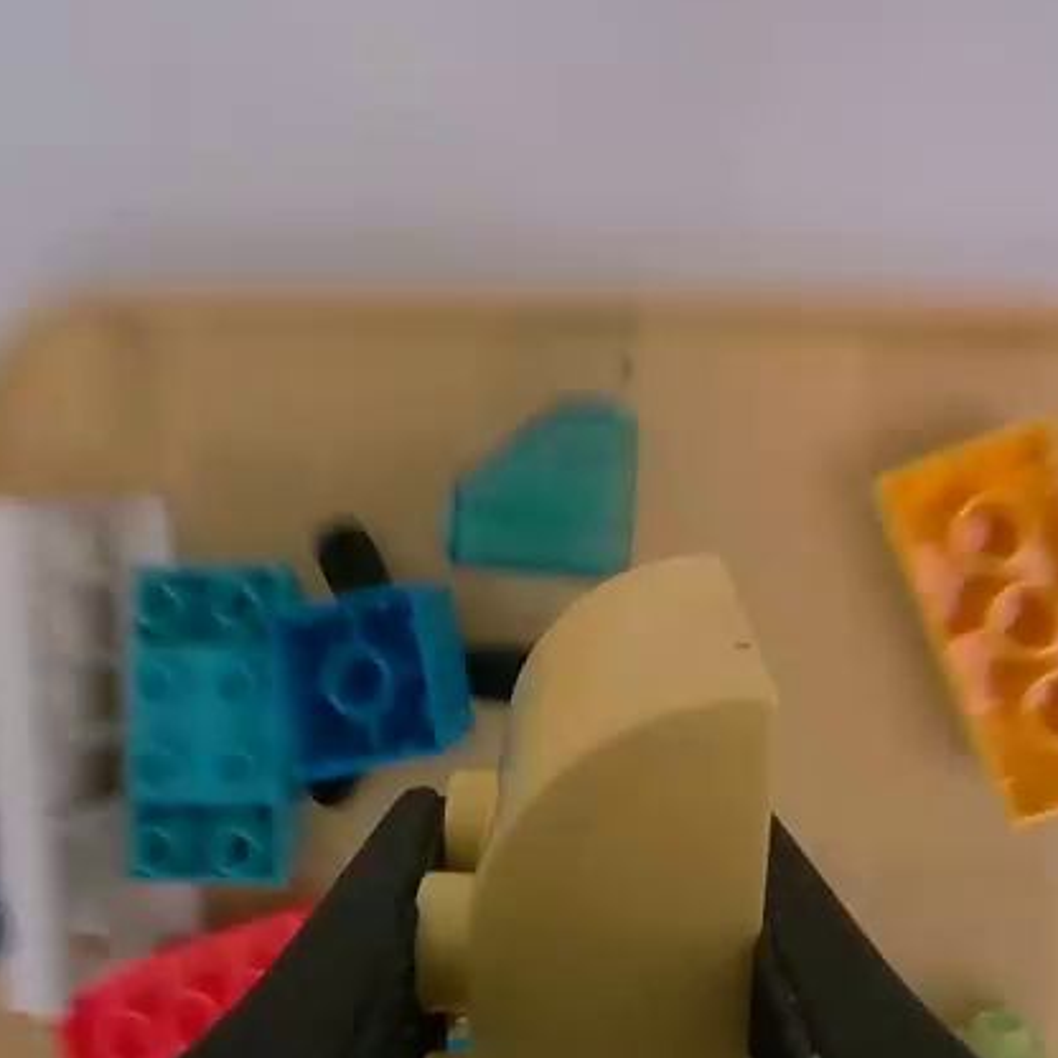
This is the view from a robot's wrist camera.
Width of the blue block at column 372, row 662 please. (in m) Digits only. -> 0.035
